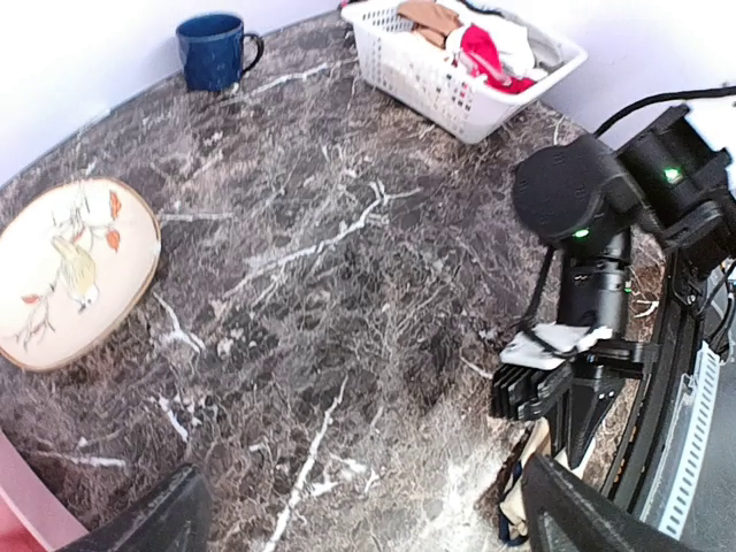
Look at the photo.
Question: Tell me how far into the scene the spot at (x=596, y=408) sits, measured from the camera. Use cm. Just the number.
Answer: 24.5

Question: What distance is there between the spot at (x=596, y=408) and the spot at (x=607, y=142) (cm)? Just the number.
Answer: 53.8

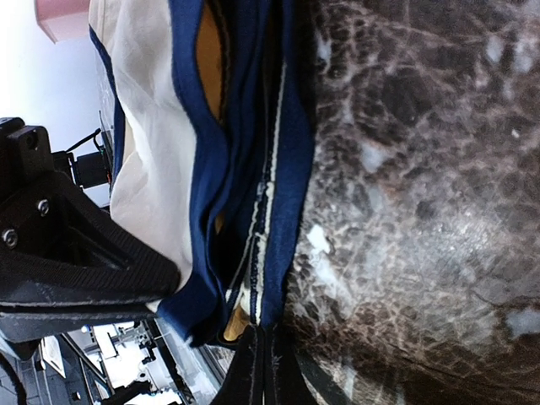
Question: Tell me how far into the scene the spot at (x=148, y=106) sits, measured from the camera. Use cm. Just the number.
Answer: 10.7

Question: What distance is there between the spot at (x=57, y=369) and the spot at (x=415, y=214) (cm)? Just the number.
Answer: 494.1

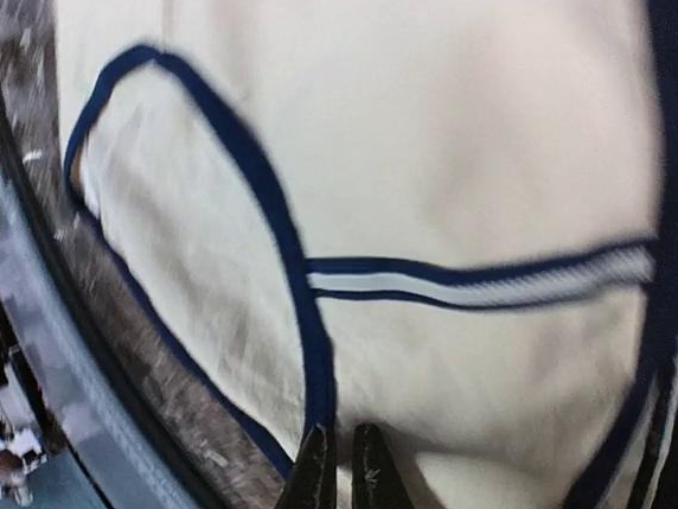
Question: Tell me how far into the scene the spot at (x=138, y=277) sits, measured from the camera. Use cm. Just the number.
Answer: 14.2

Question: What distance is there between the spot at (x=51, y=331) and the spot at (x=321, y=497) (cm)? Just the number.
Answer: 31.3

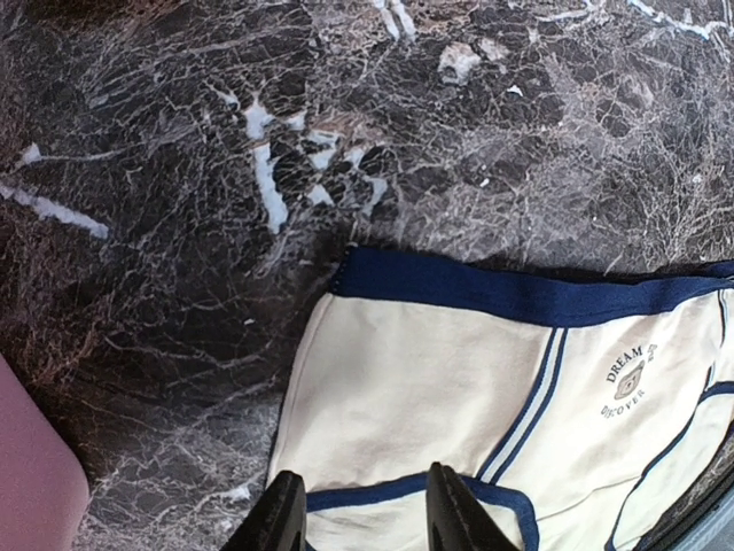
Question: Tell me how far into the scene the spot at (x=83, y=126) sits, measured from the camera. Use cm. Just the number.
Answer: 9.6

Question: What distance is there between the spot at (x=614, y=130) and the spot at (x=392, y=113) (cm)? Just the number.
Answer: 9.2

